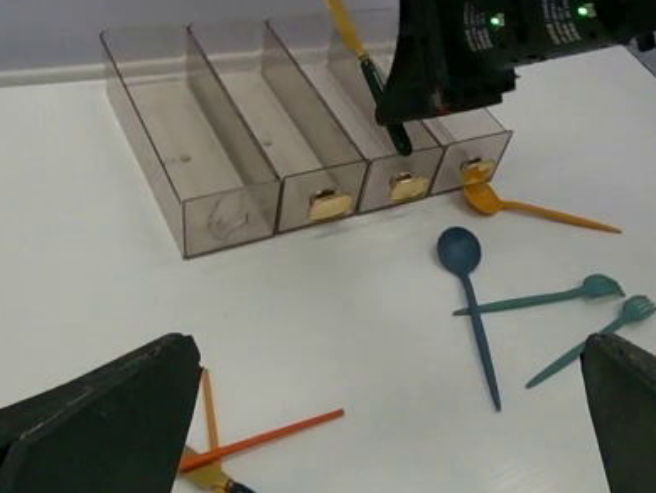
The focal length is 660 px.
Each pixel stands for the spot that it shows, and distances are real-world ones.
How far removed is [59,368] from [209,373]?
0.097 m

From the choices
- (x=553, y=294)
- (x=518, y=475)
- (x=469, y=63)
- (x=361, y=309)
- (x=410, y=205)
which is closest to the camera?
(x=469, y=63)

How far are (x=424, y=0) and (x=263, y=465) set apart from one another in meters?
0.314

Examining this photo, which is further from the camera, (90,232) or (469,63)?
(90,232)

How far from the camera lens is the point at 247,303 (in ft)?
1.710

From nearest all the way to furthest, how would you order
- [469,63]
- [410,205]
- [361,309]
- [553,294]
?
[469,63] < [361,309] < [553,294] < [410,205]

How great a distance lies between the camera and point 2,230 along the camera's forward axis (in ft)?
1.754

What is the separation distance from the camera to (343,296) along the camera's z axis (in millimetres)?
539

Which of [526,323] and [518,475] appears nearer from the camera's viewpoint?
[518,475]

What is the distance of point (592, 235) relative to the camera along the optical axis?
63.5cm

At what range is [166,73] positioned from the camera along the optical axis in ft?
2.211

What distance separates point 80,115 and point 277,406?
34.0cm

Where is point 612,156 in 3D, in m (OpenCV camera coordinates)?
(0.328, -0.105, 0.729)

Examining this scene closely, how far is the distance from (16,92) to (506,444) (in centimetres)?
52.9

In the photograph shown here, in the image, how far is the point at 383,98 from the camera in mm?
486

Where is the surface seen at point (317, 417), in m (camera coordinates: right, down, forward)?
(-0.006, 0.120, 0.462)

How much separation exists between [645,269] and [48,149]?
0.557 meters

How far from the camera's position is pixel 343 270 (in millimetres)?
556

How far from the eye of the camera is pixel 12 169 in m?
0.579

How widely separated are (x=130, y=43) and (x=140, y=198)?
0.523 feet

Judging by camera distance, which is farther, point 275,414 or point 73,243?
point 73,243

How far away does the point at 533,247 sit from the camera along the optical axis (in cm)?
60.9

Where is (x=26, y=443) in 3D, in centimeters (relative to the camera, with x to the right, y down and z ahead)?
(-4.0, 2.6, 9.1)
